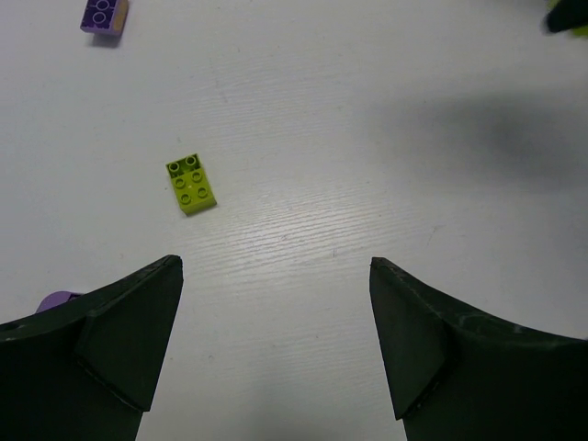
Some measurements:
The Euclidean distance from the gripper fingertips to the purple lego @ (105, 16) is 36.8 centimeters.
